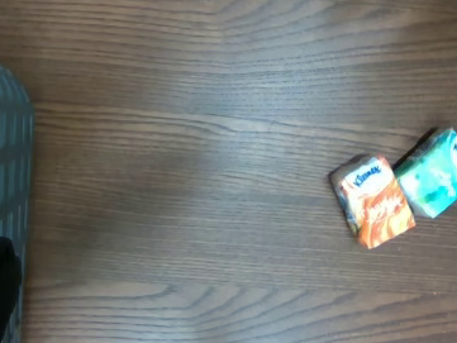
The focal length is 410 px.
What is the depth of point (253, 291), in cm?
39.6
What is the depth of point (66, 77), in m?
0.383
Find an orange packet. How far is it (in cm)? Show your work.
Location: (374, 203)
Edge pixels: (352, 160), (391, 239)
Span in pixels = √((391 - 352)² + (239 - 160)²) = 88 px
Real span ≈ 7.9 cm
Depth = focal length × real span / span in pixels = 410 × 7.9 / 88 = 36.8 cm
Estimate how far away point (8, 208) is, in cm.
28.9
